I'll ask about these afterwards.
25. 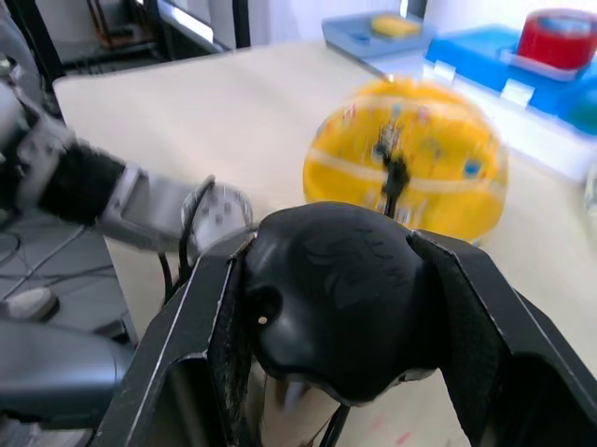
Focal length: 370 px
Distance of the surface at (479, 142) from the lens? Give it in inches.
10.0
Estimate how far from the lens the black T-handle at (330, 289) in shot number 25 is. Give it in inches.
2.9
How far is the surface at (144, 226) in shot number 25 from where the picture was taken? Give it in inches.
10.8
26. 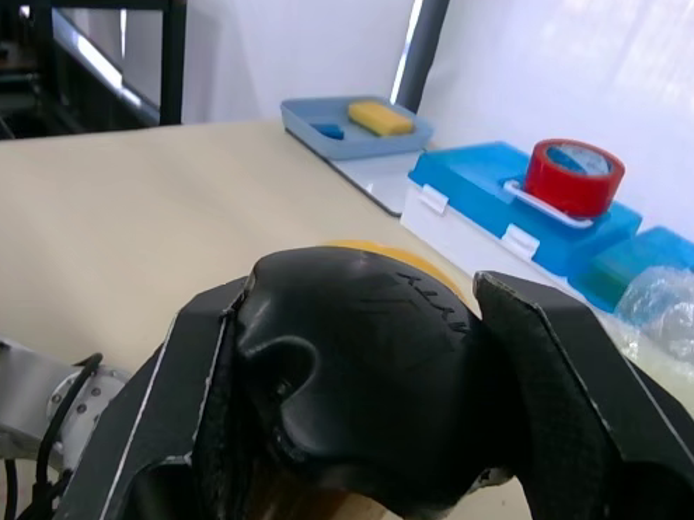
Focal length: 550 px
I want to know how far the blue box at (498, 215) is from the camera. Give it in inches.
22.6
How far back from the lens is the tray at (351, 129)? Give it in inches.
34.4
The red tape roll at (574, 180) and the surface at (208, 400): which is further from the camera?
red tape roll at (574, 180)
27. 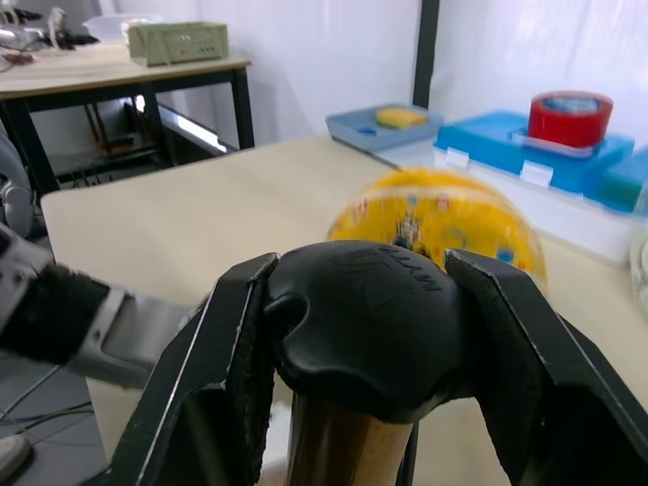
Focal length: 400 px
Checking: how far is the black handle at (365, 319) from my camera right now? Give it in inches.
2.6
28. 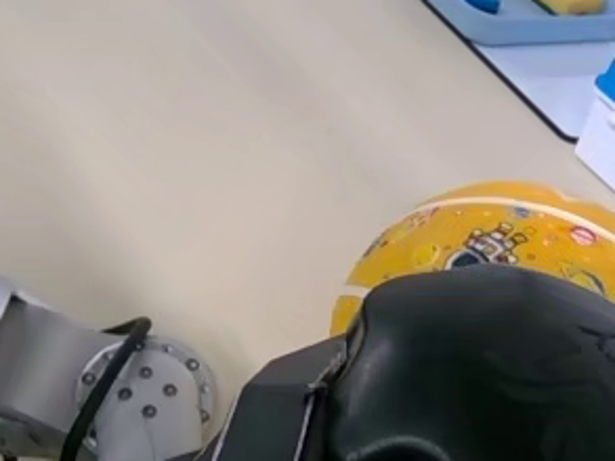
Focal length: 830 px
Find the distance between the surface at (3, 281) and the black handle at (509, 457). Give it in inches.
11.6
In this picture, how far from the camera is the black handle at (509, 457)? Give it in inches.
2.8
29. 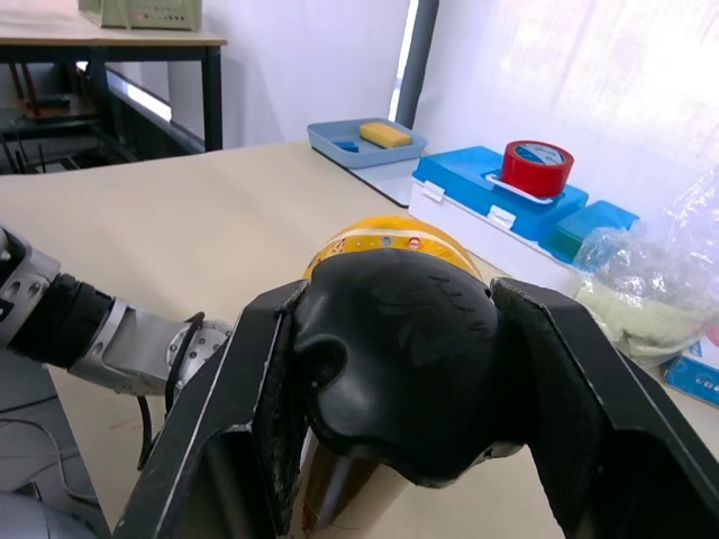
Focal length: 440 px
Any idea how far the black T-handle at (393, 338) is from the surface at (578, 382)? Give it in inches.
1.1
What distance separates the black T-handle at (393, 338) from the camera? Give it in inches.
2.8
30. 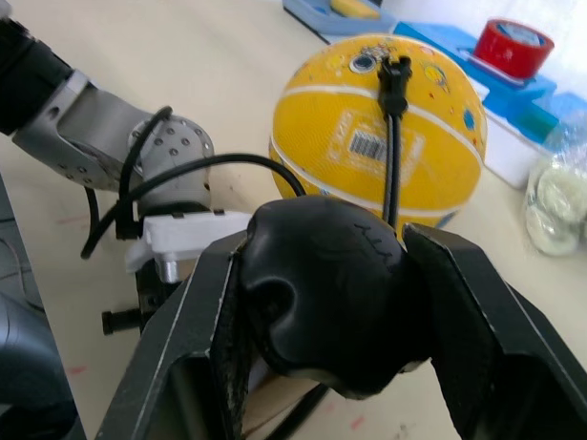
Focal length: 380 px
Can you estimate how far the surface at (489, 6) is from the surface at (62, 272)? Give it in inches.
34.2
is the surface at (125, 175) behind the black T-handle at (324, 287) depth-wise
Yes
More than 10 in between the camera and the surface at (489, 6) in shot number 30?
Yes
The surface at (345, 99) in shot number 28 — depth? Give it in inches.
26.6
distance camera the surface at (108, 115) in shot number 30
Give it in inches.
9.2
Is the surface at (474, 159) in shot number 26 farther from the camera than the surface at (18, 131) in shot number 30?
Yes
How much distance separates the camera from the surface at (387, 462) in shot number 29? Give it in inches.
2.6
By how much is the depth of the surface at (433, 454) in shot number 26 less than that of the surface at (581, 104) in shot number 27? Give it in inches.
17.5
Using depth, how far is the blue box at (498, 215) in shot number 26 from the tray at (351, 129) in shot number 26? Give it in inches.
14.5
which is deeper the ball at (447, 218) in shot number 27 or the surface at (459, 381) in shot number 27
ball at (447, 218) in shot number 27
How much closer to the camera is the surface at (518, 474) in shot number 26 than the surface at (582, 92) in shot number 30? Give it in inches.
22.7
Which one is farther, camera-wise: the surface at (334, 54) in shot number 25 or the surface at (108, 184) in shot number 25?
surface at (334, 54) in shot number 25
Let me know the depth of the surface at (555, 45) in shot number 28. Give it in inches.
31.5
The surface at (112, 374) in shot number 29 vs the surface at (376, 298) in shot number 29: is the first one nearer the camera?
No
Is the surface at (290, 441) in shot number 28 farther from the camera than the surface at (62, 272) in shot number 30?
No
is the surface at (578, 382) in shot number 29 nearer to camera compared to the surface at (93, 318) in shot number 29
Yes
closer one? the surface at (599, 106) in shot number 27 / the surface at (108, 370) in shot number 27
surface at (108, 370) in shot number 27
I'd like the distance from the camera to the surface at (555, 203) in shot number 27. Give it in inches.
18.3
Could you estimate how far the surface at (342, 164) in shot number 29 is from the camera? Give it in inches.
32.1
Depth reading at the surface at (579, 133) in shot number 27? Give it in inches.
19.4
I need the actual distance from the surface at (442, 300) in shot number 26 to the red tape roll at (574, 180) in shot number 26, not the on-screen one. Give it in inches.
21.4
